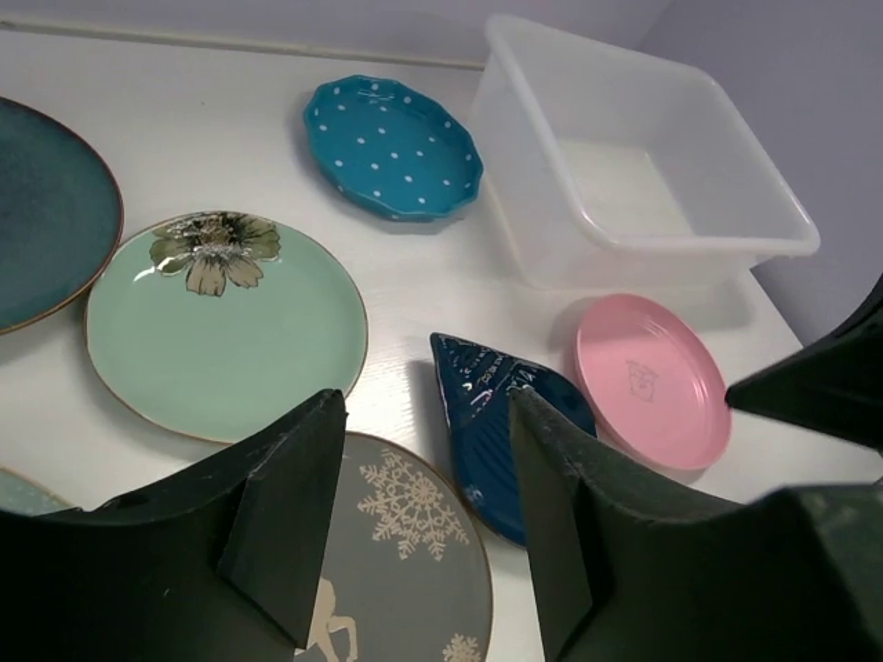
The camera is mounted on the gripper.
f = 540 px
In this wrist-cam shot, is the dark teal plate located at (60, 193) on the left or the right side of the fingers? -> left
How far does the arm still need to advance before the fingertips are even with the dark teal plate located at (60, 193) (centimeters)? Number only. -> 24.9
